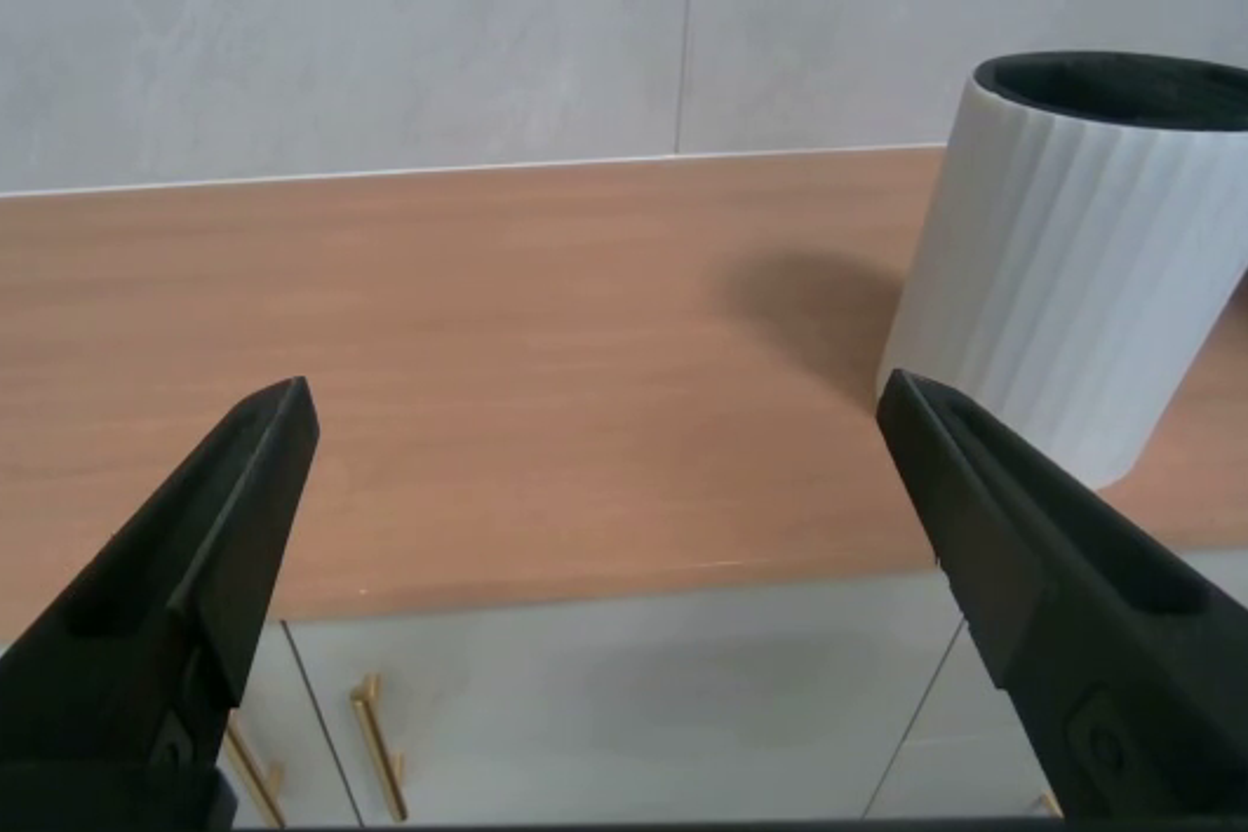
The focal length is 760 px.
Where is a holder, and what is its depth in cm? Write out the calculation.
Position in the image: (1089, 247)
Edge pixels: (942, 164), (1226, 301)
Apparent size = sqrt((1226 - 942)^2 + (301 - 164)^2) = 315 px
Real size ≈ 14.8 cm
Distance = focal length * real size / apparent size = 760 * 14.8 / 315 = 35.7 cm
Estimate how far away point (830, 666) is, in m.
0.473
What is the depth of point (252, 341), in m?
0.562
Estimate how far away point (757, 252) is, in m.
0.679
